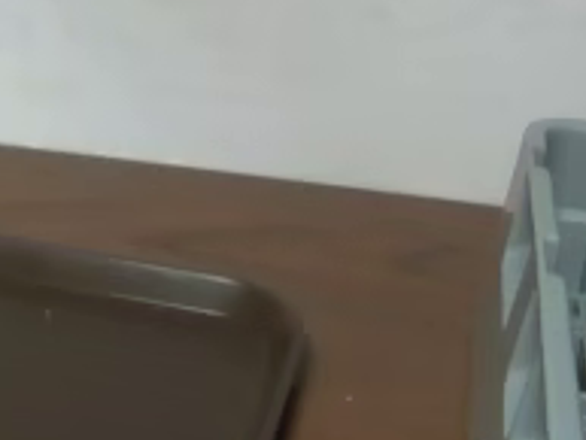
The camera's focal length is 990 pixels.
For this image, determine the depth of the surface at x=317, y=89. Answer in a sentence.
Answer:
The camera is separated from the surface at x=317, y=89 by 0.61 m.
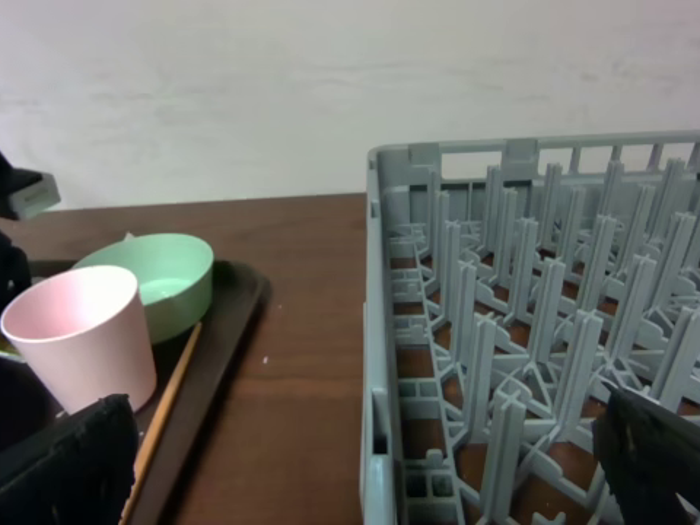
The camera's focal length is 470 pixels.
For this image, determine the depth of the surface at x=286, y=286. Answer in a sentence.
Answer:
The camera is separated from the surface at x=286, y=286 by 0.44 m.
